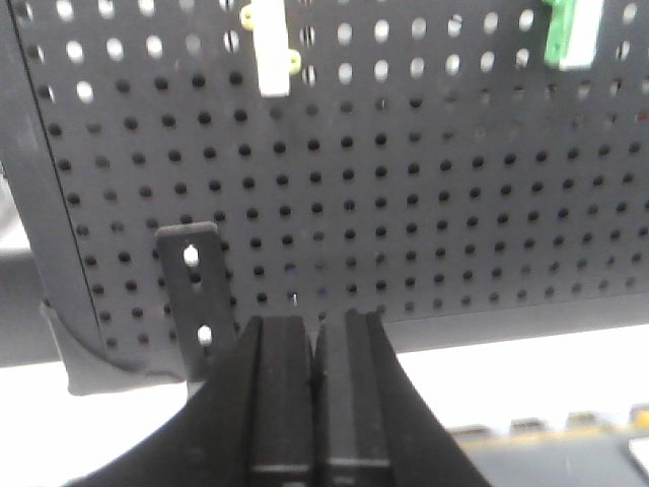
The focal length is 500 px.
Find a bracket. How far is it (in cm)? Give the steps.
Location: (198, 294)
Edges: (172, 313), (230, 300)
Size in the image = sqrt((230 - 172)**2 + (313 - 300)**2) = 59 px
Real size ~ 3.0 cm
Distance = focal length * real size / size in the image = 500 * 3.0 / 59 = 25.4 cm
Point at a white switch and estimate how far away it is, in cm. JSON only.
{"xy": [272, 52], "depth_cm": 19.8}
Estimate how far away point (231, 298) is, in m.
0.264
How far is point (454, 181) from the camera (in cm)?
24.7
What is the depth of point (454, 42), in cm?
22.2
